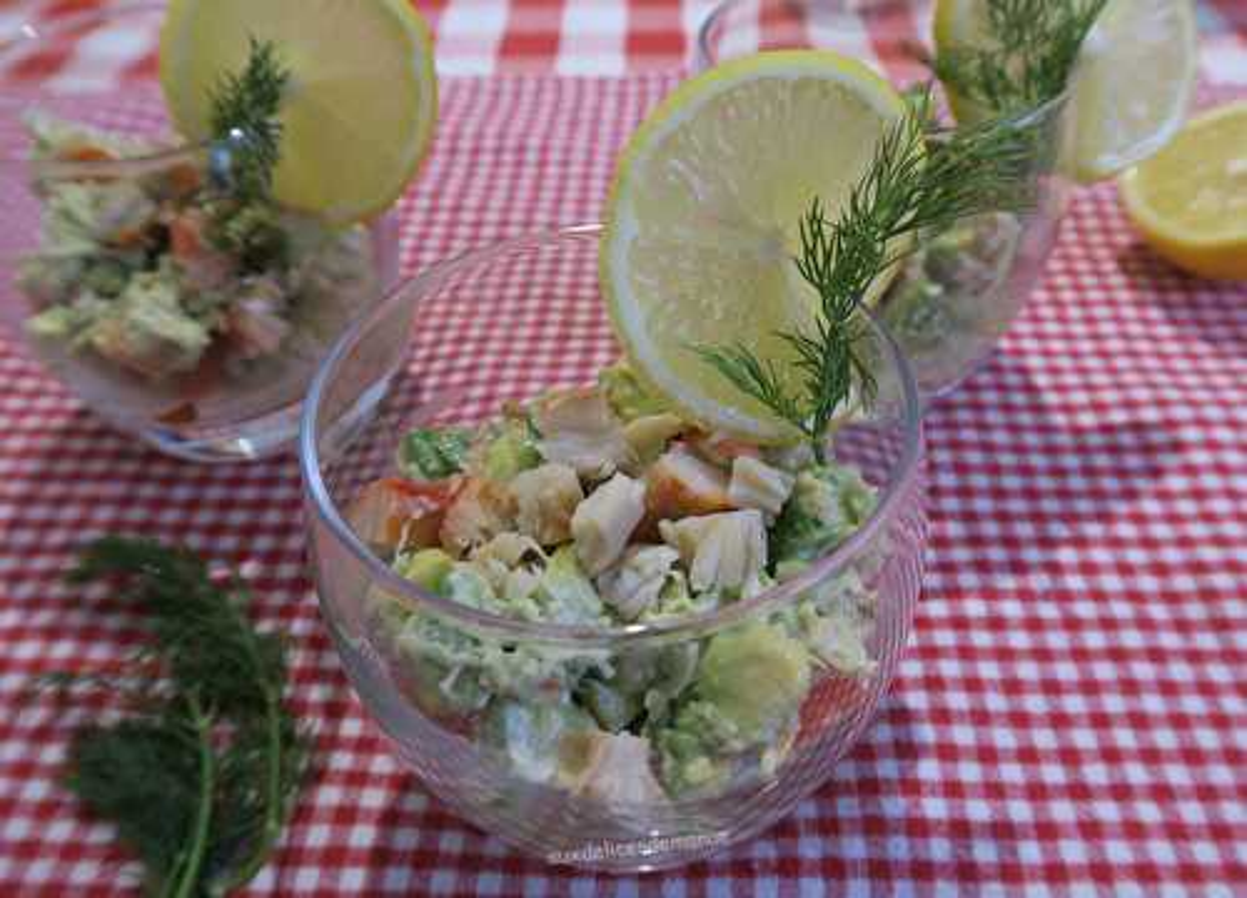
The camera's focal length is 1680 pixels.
Input: Any idea how wide the glass verrine bowl at pixel <554, 659> is? Report lengths in cm. No need to be exact.
Output: 9 cm.
Input: the glass rim at pixel <579, 629>, width
Report lengths in cm. No need to be exact.
Output: 8 cm.
Input: Quick one: the lemon slice at pixel <731, 220> or the glass rim at pixel <579, 629>, which is farther out from the camera?
Output: The lemon slice.
Input: How much distance lies between the fresh dill sprig at pixel <874, 248> and the glass verrine bowl at pixel <554, 659>, point to point? Report lengths in cm. No need to be exact.
Output: 8 cm.
Input: From where this photo was taken, how far away is the glass verrine bowl at pixel <554, 659>? Report lengths in cm. No need to be exact.
Output: 23 cm.
